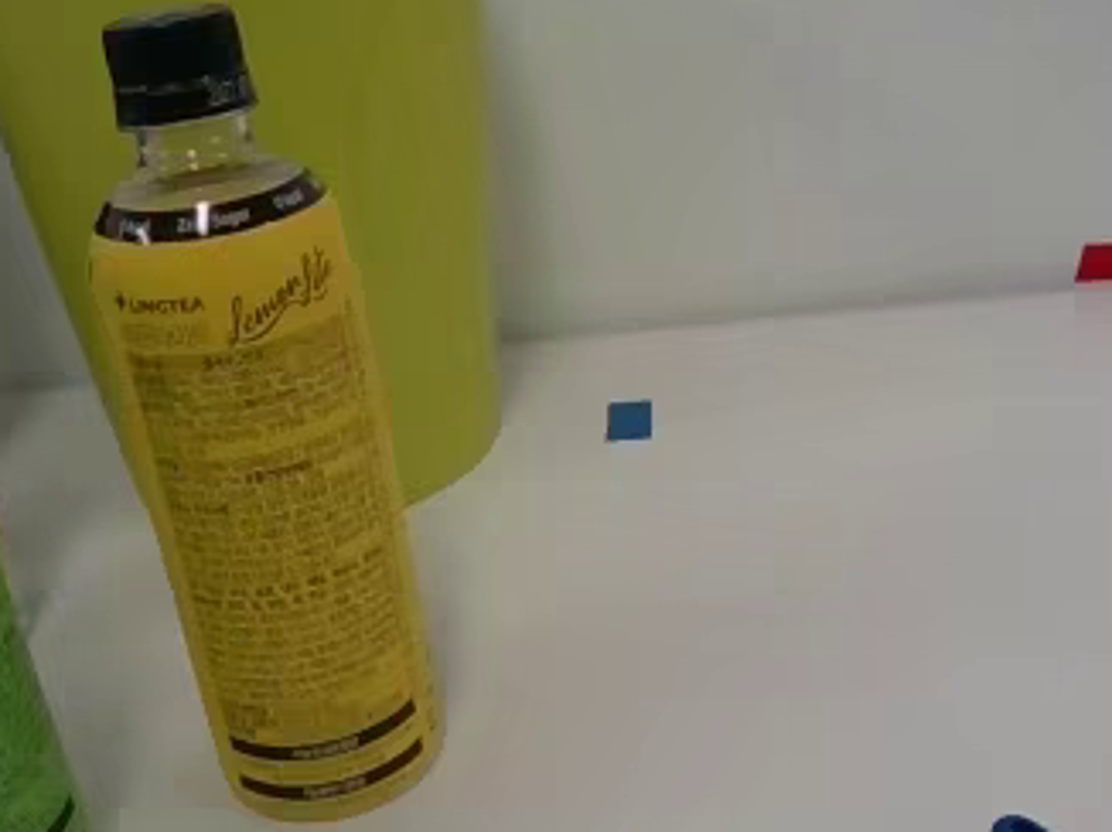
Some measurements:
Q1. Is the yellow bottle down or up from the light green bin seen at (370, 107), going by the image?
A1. Down.

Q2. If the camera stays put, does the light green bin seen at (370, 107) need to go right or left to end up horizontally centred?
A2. Right.

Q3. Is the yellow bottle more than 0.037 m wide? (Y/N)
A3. Y.

